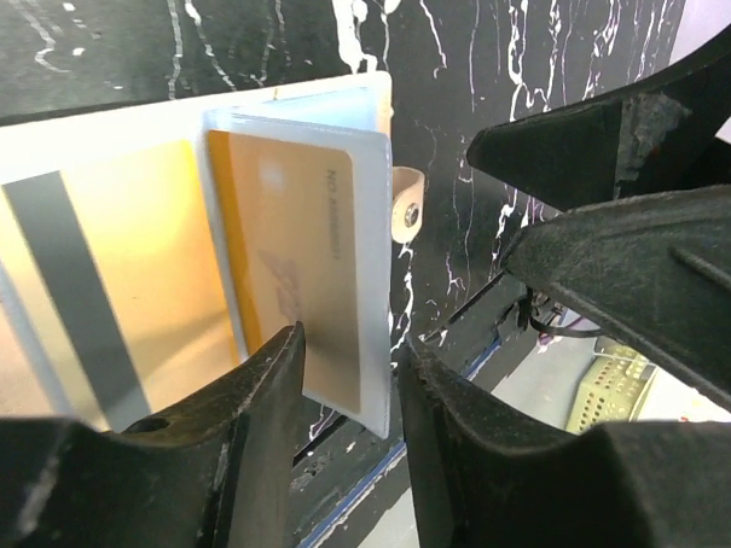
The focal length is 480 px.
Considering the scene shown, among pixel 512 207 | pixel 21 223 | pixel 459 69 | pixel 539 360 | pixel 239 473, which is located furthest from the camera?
pixel 539 360

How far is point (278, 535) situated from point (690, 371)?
0.104m

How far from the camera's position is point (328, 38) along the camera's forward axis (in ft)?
0.543

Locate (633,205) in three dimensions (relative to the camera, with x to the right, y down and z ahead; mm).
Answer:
(59, -15, 105)

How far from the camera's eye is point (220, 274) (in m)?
0.155

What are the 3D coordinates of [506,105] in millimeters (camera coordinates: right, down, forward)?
(83, -99, 281)

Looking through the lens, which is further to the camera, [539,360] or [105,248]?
[539,360]

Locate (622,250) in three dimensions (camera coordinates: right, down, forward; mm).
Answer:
(57, -5, 106)

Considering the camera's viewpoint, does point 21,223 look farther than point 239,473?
Yes

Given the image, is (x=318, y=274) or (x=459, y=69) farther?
(x=459, y=69)

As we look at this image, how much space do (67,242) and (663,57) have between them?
612mm

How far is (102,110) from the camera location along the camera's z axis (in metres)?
0.118

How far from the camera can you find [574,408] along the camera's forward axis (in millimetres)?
792

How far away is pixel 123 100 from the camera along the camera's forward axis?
12.1 centimetres

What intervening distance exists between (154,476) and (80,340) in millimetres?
99

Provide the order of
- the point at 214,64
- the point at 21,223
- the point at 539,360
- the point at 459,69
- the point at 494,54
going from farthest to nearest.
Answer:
1. the point at 539,360
2. the point at 494,54
3. the point at 459,69
4. the point at 214,64
5. the point at 21,223

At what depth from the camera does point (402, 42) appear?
19.6 cm

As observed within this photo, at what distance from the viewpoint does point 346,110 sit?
177 millimetres

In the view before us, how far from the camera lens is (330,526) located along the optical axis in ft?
0.913

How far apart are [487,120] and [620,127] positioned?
10.3 cm

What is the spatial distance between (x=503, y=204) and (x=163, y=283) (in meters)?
0.243

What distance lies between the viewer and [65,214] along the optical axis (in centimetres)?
11.4
